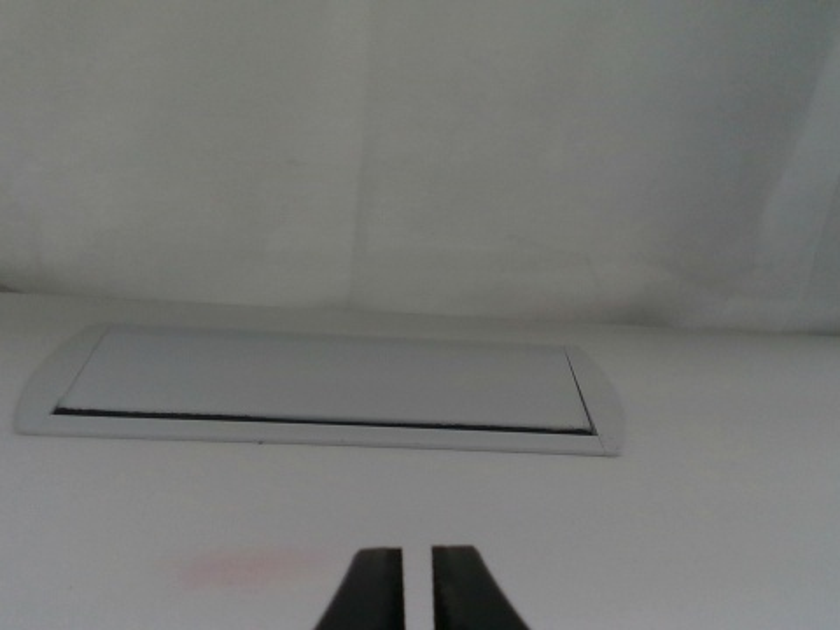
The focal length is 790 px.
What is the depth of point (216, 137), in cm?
50.3
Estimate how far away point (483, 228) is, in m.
0.543
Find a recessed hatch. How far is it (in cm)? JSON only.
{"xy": [140, 382], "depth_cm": 45.9}
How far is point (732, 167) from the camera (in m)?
0.527
